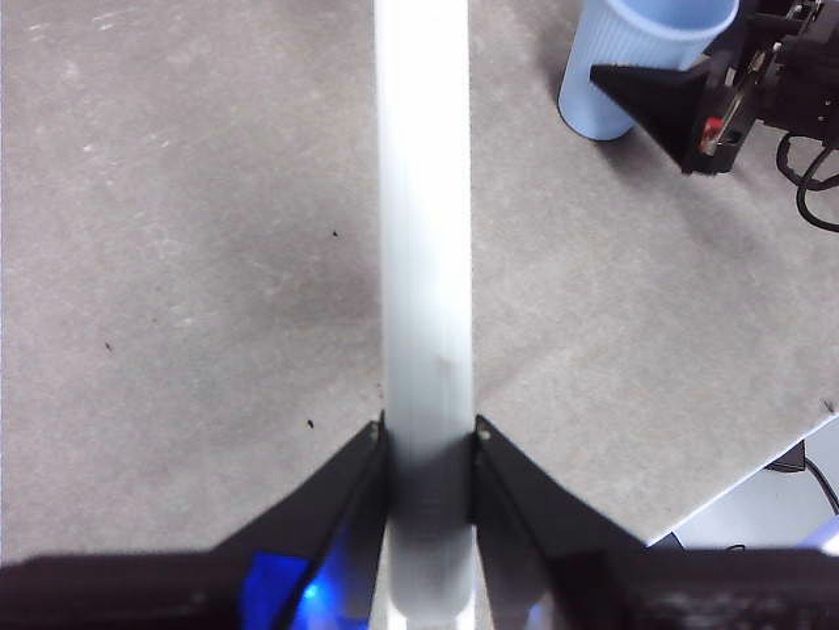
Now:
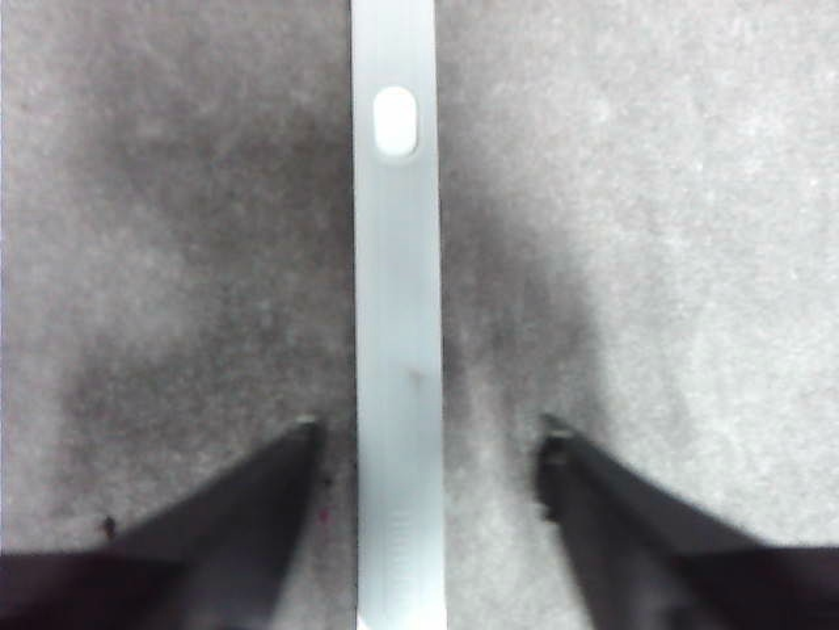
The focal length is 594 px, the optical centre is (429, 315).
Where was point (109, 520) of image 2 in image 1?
[310, 422]
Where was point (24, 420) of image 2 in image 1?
[269, 400]
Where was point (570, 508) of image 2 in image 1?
on the gripper
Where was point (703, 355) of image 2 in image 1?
[512, 285]
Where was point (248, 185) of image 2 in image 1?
[308, 295]
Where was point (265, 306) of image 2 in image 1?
[331, 334]
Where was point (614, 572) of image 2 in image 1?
on the gripper
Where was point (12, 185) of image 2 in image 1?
[233, 328]
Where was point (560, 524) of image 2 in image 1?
on the gripper
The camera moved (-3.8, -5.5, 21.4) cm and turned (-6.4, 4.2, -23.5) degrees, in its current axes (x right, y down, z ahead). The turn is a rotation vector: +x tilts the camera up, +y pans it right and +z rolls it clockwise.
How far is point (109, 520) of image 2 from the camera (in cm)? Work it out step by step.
Same point in image 1: (310, 422)
Lens distortion: small
Corrected for the turn = (310, 422) rotated by (6.4, -4.2, 23.5) degrees = (246, 292)
Parallax in y = 292 - 520 = -228 px
Pixels from centre = 292 - 315 = -23 px
Depth = (focal length * move down - pixels from centre * move ahead) / parallax = (594 * (-5.5) - (-23) * 21.4) / (-228) = (-3267 - (-492.2)) / (-228) = -2774.8 / (-228) = 12.2 cm
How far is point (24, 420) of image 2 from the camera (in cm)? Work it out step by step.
Same point in image 1: (269, 400)
Lens distortion: small
Corrected for the turn = (269, 400) rotated by (6.4, -4.2, 23.5) degrees = (215, 255)
Parallax in x = 215 - 24 = 191 px
Pixels from centre = 215 - 429 = -214 px
Depth = (focal length * move right - pixels from centre * move ahead) / parallax = (594 * (-3.8) - (-214) * 21.4) / 191 = (-2257.2 - (-4579.6)) / 191 = 2322.4 / 191 = 12.2 cm
